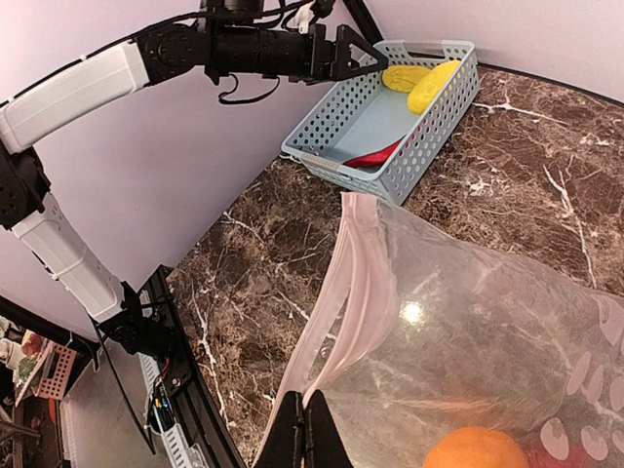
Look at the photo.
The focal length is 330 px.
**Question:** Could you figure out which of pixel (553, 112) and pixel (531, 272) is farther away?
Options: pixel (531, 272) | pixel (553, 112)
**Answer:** pixel (553, 112)

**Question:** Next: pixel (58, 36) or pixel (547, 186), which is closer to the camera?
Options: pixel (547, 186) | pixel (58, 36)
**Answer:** pixel (547, 186)

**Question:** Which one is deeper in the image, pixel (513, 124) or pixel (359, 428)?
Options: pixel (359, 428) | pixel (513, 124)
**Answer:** pixel (513, 124)

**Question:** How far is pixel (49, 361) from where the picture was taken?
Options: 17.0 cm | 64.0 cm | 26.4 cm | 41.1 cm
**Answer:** 64.0 cm

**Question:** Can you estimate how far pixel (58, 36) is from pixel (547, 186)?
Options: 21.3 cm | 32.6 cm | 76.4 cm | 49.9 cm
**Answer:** 76.4 cm

